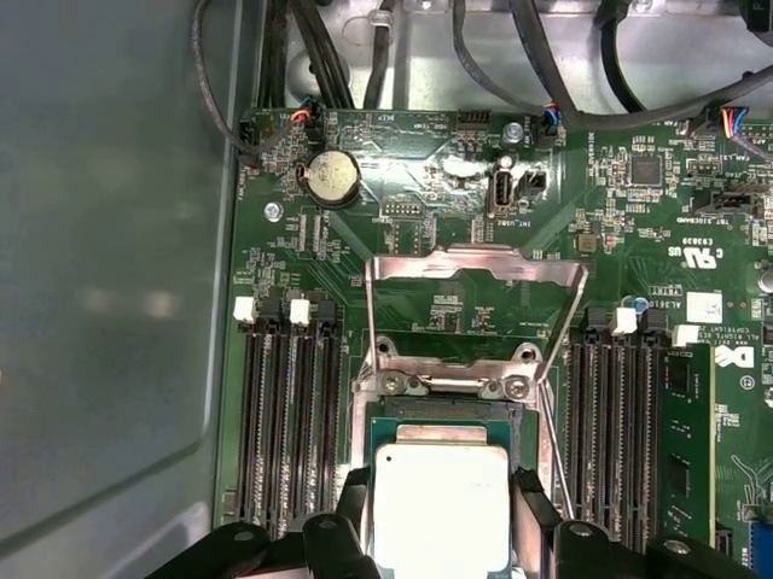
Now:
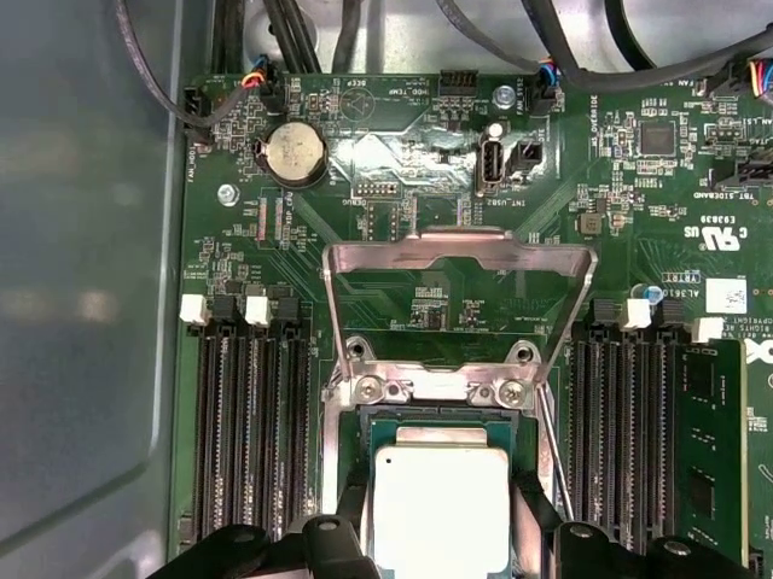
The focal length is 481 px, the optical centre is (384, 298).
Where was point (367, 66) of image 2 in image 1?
[394, 102]
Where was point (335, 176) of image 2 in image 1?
[366, 198]
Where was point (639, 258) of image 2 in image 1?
[629, 273]
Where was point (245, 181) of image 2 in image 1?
[288, 200]
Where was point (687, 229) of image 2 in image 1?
[671, 249]
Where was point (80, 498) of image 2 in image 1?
[154, 464]
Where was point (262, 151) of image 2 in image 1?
[305, 175]
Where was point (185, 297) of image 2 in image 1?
[238, 299]
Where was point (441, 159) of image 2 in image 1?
[458, 185]
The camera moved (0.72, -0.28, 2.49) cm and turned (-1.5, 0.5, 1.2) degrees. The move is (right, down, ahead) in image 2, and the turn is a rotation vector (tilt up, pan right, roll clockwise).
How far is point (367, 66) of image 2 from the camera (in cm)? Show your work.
Same point in image 1: (394, 102)
Lens distortion: small
Without the rotation = (394, 102) rotated by (1.5, -0.5, -1.2) degrees = (386, 87)
Parallax in y = 87 - 66 = 21 px
Pixels from centre = 87 - 298 = -211 px
Depth = (focal length × move down - pixels from centre × move ahead) / parallax = (481 × (-0.28) - (-211) × 2.49) / 21 = (-134.68 - (-525.39)) / 21 = 390.71 / 21 = 18.6 cm
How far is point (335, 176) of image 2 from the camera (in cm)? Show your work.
Same point in image 1: (366, 198)
Lens distortion: small
Without the rotation = (366, 198) rotated by (1.5, -0.5, -1.2) degrees = (359, 185)
Parallax in x = 359 - 335 = 24 px
Pixels from centre = 359 - 384 = -25 px
Depth = (focal length × move right - pixels from centre × move ahead) / parallax = (481 × 0.72 - (-25) × 2.49) / 24 = (346.32 - (-62.25)) / 24 = 408.57 / 24 = 17.0 cm
